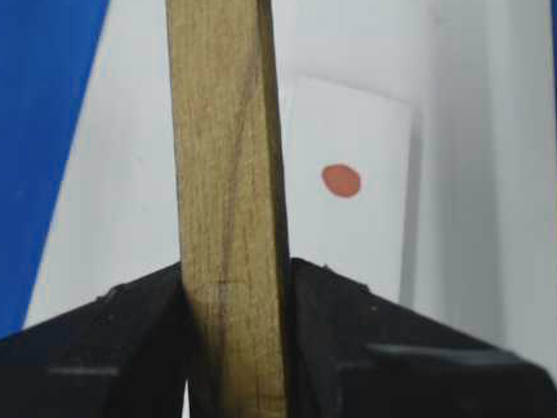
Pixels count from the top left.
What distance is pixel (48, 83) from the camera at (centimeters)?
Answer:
I'd say 33.4 cm.
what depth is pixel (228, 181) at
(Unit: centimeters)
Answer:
Maybe 13.2 cm.
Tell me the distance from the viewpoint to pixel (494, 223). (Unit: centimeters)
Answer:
About 36.1 cm from the camera.
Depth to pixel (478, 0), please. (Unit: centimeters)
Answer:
Close to 41.5 cm.
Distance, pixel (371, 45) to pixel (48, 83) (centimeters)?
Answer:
Somewhere around 14.6 cm.
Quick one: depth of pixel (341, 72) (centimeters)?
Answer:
37.3 cm or so.
